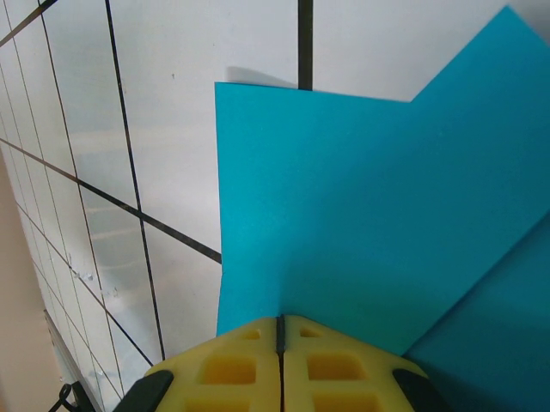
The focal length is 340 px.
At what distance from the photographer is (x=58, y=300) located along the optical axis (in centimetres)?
44.6

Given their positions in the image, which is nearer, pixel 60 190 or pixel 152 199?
pixel 152 199

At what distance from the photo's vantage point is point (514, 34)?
0.144 ft

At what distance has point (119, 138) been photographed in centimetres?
15.1

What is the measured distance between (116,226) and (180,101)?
0.352 feet

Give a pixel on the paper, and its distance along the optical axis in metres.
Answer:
(361, 206), 0.066 metres

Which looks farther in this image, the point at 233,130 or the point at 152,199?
the point at 152,199

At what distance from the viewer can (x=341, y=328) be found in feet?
0.255

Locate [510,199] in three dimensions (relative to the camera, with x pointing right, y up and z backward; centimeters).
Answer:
(3.4, 0.1, -4.8)

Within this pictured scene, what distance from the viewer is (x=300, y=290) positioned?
85 millimetres

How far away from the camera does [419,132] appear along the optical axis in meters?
0.055

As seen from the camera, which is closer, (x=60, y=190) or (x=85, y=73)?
(x=85, y=73)

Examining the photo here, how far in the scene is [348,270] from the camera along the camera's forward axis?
2.84 inches

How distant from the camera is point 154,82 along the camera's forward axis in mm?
117

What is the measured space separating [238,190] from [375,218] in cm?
4.1

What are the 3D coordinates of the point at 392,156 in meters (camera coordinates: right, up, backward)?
(0.021, 0.009, -0.059)

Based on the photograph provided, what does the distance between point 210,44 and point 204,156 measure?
3.2 cm

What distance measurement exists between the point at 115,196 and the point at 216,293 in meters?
0.090
